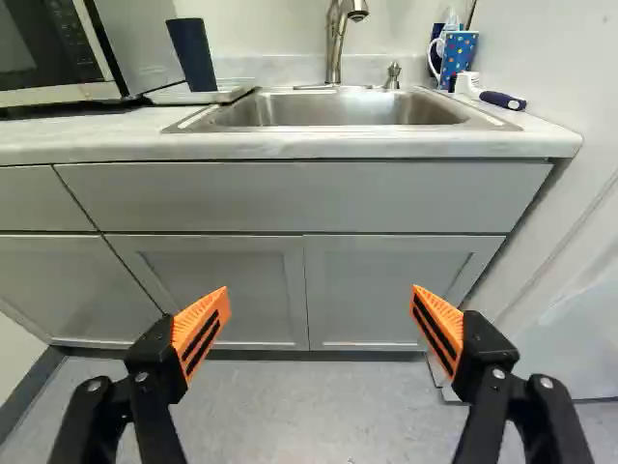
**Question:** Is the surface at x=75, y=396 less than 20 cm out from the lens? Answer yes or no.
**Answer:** Yes

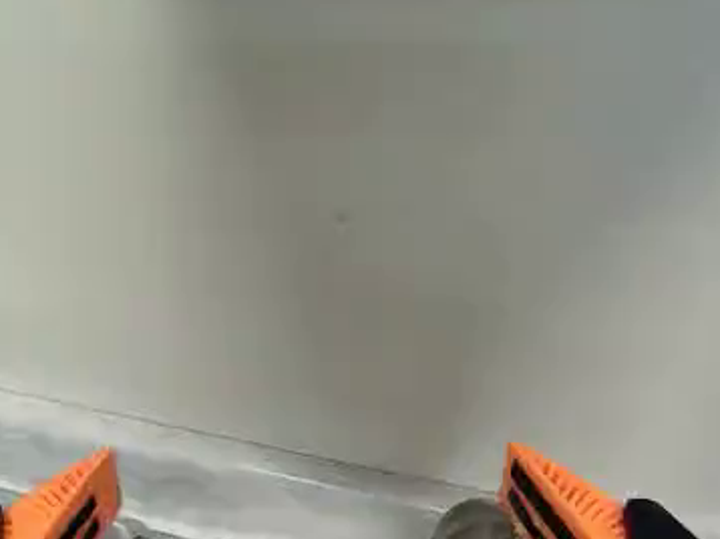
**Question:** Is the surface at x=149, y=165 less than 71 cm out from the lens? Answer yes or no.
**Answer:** Yes

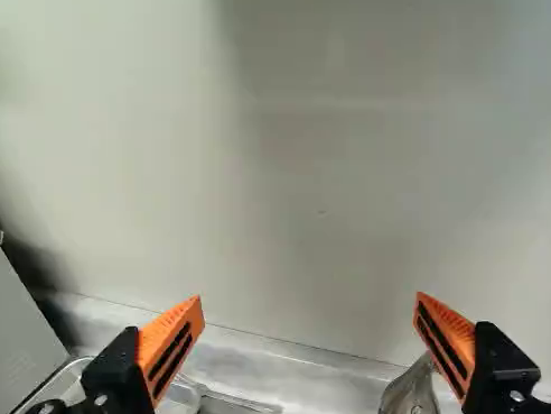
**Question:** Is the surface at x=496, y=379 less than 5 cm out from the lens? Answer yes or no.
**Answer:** No

